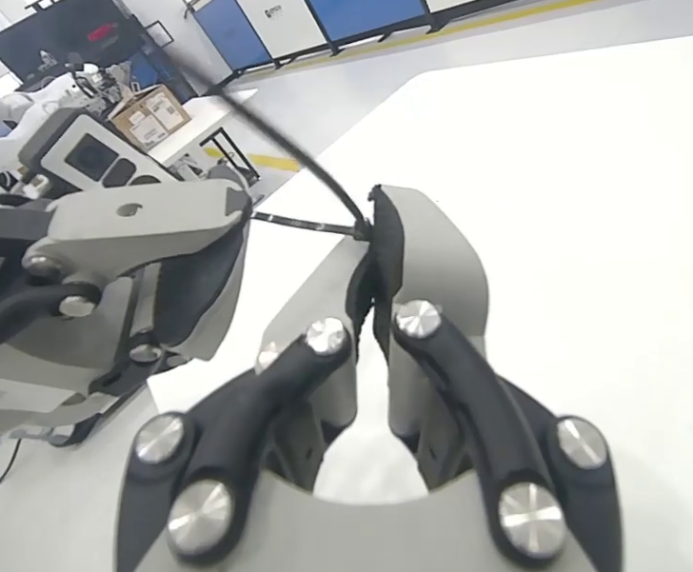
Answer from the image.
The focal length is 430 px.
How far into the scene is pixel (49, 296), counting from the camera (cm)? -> 11.9 cm
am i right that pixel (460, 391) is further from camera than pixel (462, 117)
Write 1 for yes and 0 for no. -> 0
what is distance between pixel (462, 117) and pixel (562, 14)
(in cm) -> 180.0 cm
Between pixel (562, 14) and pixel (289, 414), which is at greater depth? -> pixel (562, 14)
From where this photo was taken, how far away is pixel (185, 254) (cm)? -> 11.9 cm
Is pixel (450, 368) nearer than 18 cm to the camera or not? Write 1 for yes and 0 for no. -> 1
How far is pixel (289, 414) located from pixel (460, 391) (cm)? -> 3.1 cm
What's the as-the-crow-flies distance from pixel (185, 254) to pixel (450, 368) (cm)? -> 7.7 cm
